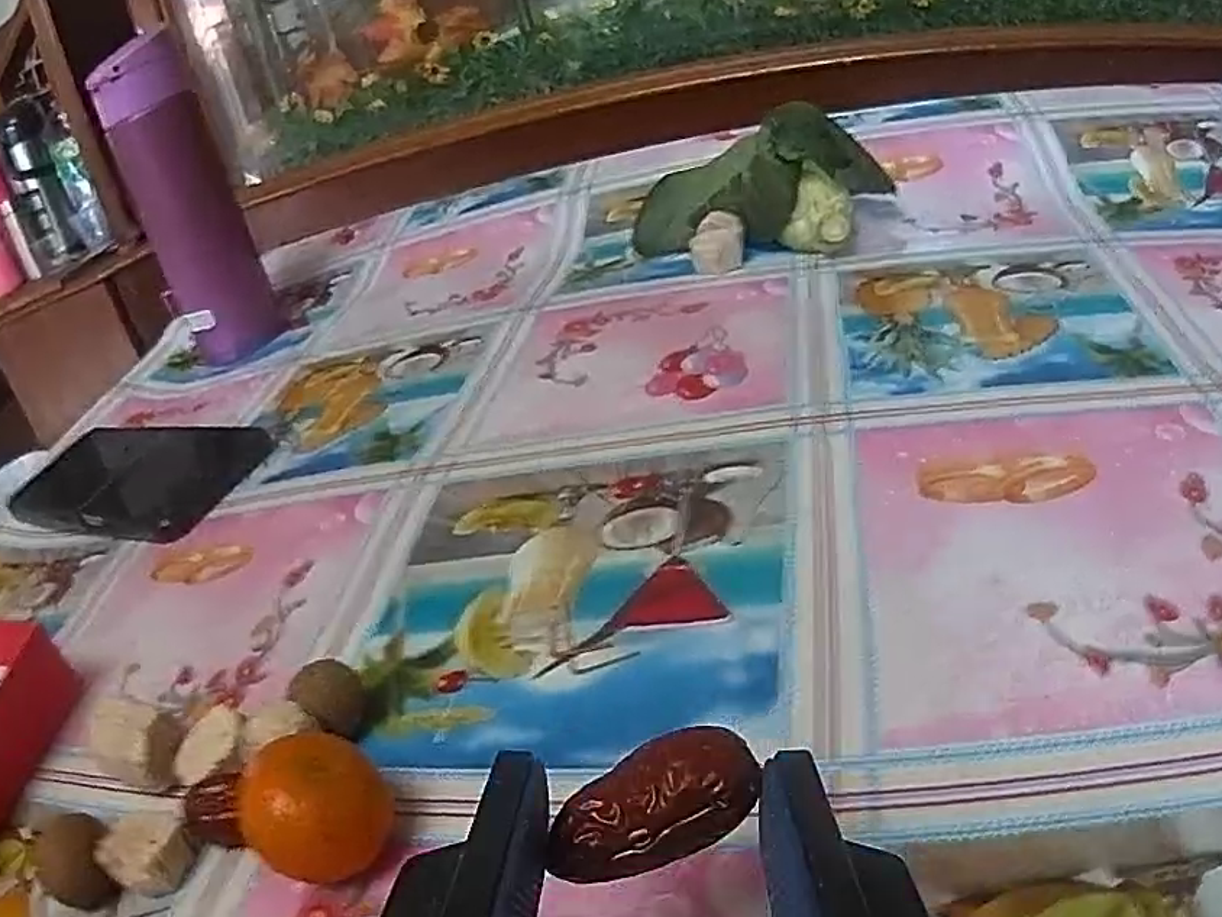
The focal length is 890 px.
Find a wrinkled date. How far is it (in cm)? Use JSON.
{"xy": [694, 780], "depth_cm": 12.4}
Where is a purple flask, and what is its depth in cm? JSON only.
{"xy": [146, 106], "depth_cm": 42.0}
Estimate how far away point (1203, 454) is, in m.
0.233
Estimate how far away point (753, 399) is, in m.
0.314
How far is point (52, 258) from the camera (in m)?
1.459
